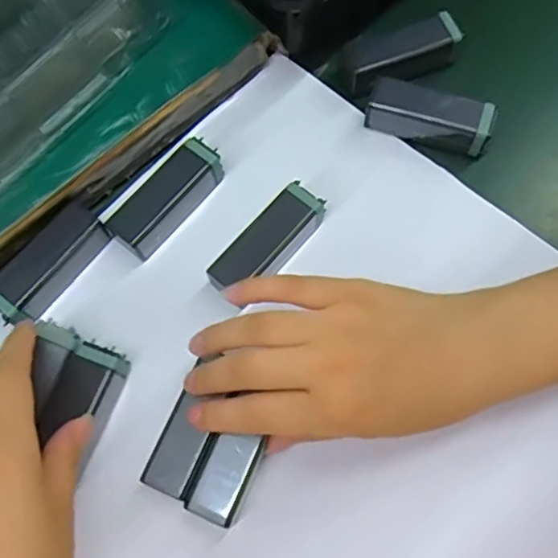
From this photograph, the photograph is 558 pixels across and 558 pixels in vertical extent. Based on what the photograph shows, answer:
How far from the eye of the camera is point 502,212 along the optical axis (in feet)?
1.174

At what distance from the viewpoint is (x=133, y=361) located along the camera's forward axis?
344mm

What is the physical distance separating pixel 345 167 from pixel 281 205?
0.212 ft

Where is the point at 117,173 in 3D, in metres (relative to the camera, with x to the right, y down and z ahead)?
(-0.099, -0.065, 0.366)

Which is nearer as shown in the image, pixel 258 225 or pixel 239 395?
pixel 239 395

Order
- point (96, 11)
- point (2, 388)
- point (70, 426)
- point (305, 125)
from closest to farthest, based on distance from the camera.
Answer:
point (2, 388)
point (70, 426)
point (96, 11)
point (305, 125)

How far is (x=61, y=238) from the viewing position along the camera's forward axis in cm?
35.0

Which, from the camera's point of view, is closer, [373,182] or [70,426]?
[70,426]

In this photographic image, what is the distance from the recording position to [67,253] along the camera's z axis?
347 mm

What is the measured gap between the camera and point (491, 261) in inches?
14.11

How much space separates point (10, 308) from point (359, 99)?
9.79 inches

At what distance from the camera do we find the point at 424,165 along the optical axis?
0.371 metres

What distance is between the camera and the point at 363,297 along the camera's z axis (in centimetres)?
27.9

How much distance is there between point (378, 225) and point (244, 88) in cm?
12.8

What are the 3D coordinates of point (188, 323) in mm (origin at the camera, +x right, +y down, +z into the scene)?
(-54, 27, 358)

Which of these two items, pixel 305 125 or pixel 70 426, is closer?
pixel 70 426

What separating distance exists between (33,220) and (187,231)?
90 millimetres

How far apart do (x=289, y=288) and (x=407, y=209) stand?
12.7 centimetres

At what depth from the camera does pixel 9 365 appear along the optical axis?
271 millimetres

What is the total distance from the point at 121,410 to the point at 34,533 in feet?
0.341

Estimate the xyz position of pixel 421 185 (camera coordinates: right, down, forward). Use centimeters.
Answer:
(8.9, -5.8, 37.1)

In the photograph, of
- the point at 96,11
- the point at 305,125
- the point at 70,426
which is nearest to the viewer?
the point at 70,426

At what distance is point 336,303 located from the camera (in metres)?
0.275
